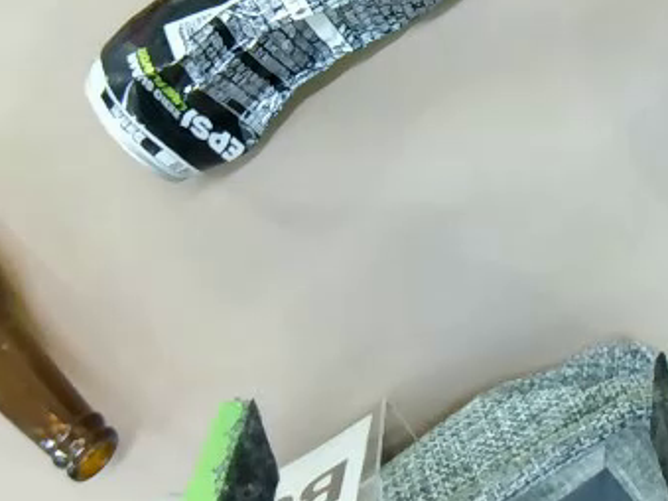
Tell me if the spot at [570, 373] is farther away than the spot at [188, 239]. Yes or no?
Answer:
No
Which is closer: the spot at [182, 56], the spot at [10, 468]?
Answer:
spot at [182, 56]
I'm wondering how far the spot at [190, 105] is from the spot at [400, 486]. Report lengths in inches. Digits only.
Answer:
5.3
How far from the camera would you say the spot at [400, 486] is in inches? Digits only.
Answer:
7.4
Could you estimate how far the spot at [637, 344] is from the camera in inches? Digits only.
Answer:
8.7
